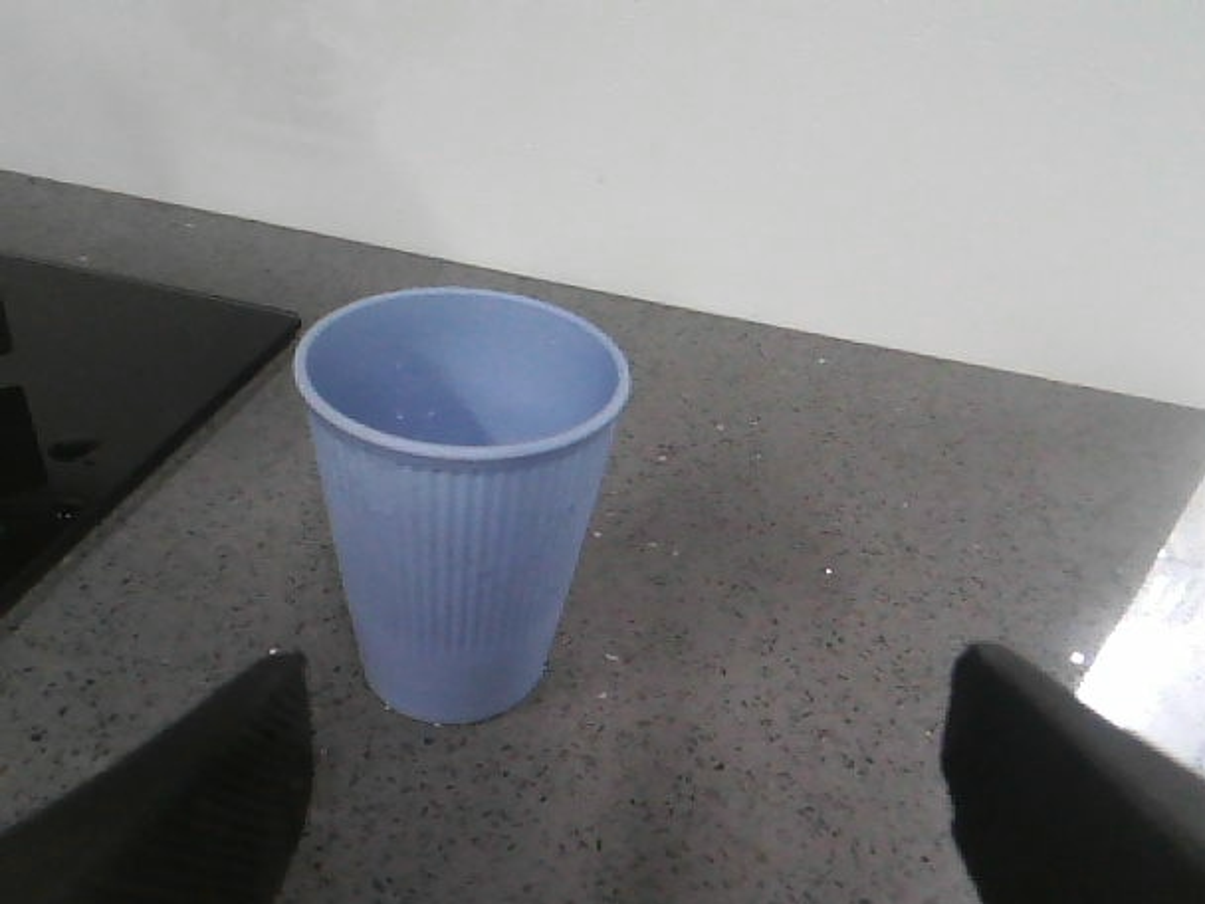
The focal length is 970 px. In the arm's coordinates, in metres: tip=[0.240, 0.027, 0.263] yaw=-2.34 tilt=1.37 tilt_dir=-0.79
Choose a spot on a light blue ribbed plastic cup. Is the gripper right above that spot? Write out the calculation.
Light blue ribbed plastic cup: at (464, 407)
Spot straight below the gripper: below the picture
Error right in the picture ≈ -0.044 m
Error up in the picture ≈ 0.161 m
Picture right, in the arm's axes = (cos(yaw), sin(yaw)) = (cos(-2.34), sin(-2.34)) = (-0.696, -0.718)
Picture up, in the arm's axes = (-sin(yaw), cos(yaw)) = (0.718, -0.696)
Move = error right × picture right + error up × picture up = -0.044 × (-0.696, -0.718) + 0.161 × (0.718, -0.696) = (0.146, -0.080) m
Goal = tip + move = (0.240, 0.027) + (0.146, -0.080) = (0.386, -0.053) m
Distance to move = √(0.146² + (-0.080)²) = 0.166 m
Lined up (within 0.02 m)? 0.166 ≥ 0.02, so no
